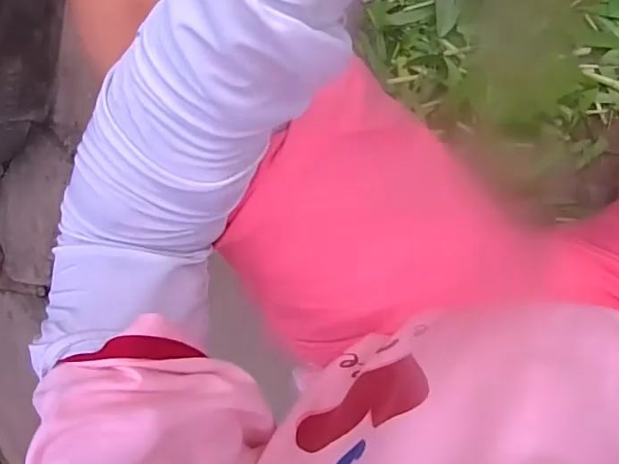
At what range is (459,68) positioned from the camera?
0.57 m

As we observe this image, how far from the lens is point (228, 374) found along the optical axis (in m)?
0.23

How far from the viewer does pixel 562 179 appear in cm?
57.3

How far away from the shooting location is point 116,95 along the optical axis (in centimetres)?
20.5

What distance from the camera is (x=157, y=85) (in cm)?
19.1

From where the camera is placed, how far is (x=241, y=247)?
1.087ft
